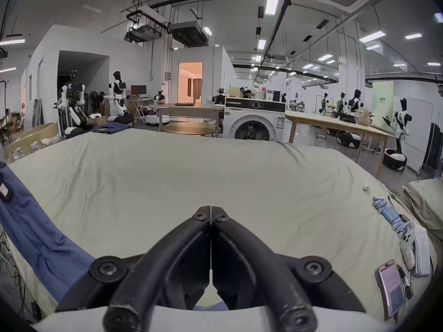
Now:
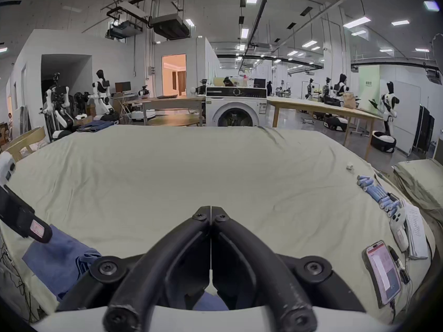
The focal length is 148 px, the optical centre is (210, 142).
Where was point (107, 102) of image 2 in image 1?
[122, 104]
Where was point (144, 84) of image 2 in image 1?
[160, 89]
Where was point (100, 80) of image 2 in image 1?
[116, 82]
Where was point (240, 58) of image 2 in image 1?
[256, 69]
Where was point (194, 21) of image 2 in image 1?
[212, 30]
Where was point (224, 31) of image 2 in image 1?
[241, 41]
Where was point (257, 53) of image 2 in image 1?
[273, 64]
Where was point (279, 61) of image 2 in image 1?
[294, 73]
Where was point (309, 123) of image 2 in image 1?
[322, 138]
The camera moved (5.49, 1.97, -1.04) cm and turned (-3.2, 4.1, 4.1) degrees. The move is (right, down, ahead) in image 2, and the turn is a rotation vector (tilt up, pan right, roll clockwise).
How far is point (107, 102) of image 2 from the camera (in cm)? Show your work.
Match in image 1: (122, 104)
Lens distortion: too large to triangulate
Estimated depth ≈ 321.6 cm
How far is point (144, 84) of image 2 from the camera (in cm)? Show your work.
Match in image 1: (160, 89)
Lens distortion: too large to triangulate
Estimated depth ≈ 550.0 cm
